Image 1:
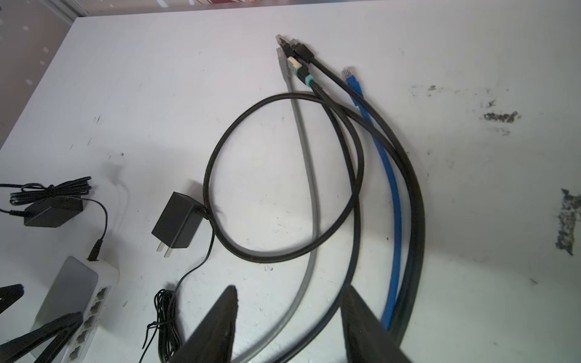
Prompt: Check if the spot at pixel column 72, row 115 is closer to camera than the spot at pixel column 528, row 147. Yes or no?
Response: no

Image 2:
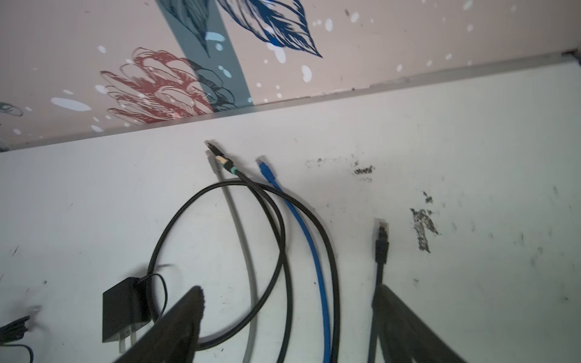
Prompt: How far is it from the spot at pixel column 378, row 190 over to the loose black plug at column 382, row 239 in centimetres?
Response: 6.1 cm

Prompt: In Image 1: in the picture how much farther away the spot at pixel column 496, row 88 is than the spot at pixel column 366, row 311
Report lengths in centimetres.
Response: 12.1 cm

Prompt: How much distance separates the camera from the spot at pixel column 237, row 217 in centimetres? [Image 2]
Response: 27.9 cm

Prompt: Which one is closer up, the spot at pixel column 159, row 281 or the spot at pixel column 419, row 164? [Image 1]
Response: the spot at pixel column 419, row 164

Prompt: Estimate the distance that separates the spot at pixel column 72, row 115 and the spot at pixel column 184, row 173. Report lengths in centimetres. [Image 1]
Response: 29.0 cm

